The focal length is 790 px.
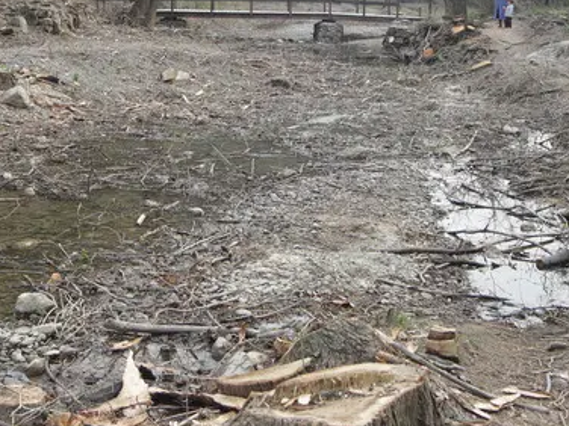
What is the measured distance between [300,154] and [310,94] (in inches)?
224

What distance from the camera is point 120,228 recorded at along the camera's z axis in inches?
279

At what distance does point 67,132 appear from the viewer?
11130 mm

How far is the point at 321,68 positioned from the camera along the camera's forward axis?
1988cm

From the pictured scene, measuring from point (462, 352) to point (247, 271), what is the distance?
6.23ft

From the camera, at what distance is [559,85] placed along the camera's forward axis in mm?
14456

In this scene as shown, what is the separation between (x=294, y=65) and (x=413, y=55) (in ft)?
12.6

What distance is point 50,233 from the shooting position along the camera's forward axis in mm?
6884

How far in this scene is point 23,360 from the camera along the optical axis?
449 cm

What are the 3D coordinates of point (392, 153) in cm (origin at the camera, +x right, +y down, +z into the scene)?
(147, -82, 1080)

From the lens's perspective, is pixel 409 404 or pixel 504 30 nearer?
pixel 409 404

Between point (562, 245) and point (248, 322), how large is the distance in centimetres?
329

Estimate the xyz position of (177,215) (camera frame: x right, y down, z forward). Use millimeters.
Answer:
(-1036, 22, 7580)

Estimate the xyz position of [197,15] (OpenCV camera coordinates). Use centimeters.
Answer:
(-300, -680, 2690)

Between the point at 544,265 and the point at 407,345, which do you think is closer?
the point at 407,345

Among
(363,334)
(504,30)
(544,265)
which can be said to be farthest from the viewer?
(504,30)

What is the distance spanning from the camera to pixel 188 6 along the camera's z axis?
107 ft

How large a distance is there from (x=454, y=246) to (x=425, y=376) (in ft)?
12.3

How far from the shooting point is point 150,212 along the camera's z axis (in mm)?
7646

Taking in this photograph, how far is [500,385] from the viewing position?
4.29 m

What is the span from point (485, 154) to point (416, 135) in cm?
161

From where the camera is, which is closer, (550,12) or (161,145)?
(161,145)

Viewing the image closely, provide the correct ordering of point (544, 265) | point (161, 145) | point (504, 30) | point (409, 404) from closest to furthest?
point (409, 404) → point (544, 265) → point (161, 145) → point (504, 30)
